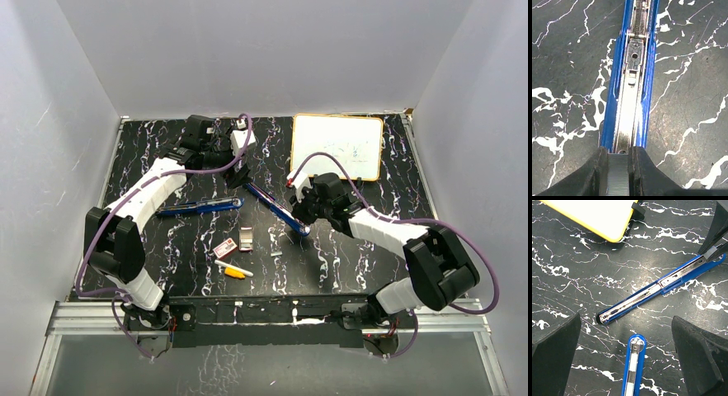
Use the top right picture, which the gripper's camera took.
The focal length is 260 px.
What's the distance to the silvery staple strip seen at (x=618, y=175) from the camera position? Tell me briefly. 14.6 centimetres from the camera.
distance camera pixel (x=533, y=97)
Tell me briefly. Somewhere near 20.7 centimetres.
Given the metal magazine channel seen at (x=635, y=67) and pixel (x=605, y=37), return the one farther from the camera. Tell me briefly. Probably pixel (x=605, y=37).
